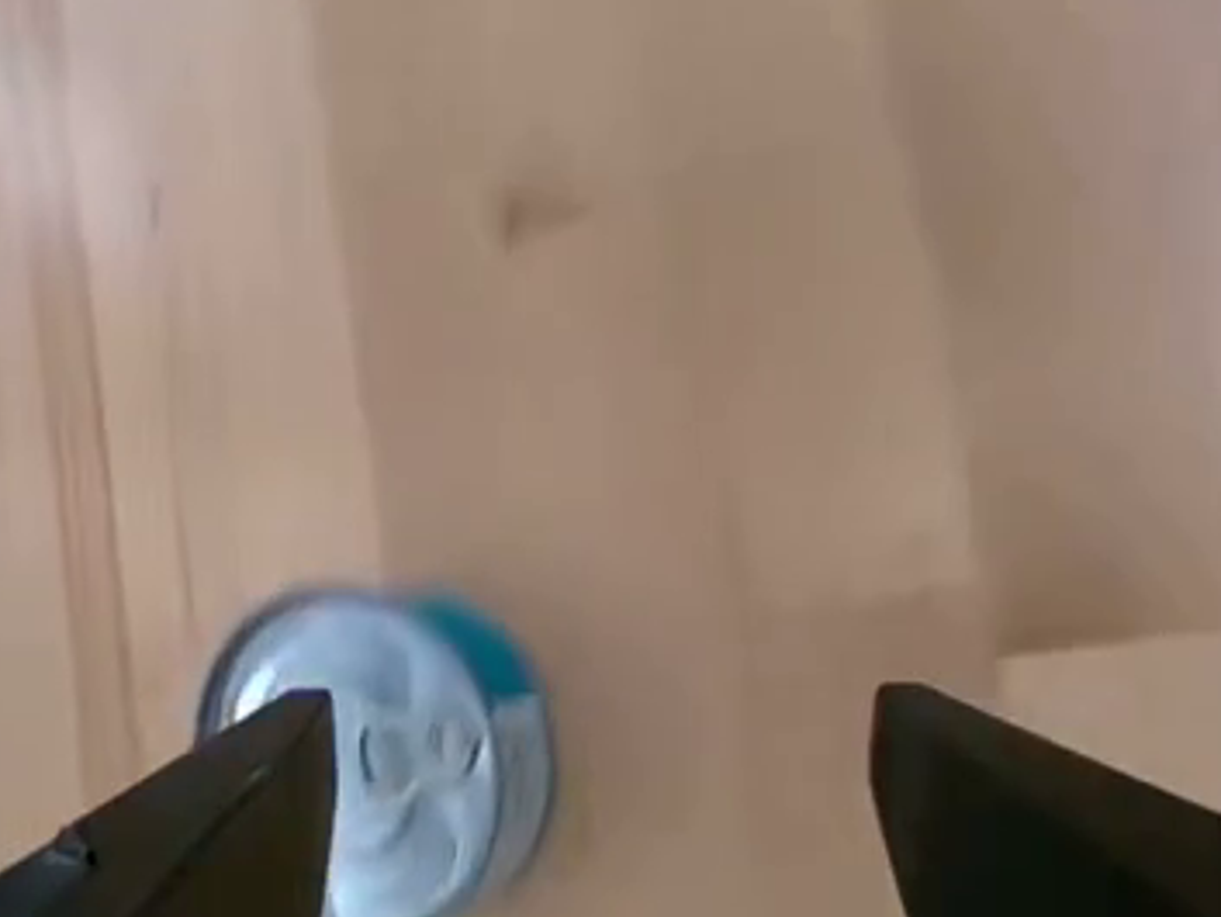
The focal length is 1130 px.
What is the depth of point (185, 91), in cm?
33.1
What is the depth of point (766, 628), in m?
0.246
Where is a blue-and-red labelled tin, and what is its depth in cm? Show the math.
Location: (416, 666)
Endpoints: (304, 592), (483, 900)
Apparent size = sqrt((483 - 304)^2 + (900 - 592)^2) = 356 px
Real size ≈ 8.2 cm
Distance from the camera = focal length * real size / apparent size = 1130 * 8.2 / 356 = 26.0 cm
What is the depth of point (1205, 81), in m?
0.209
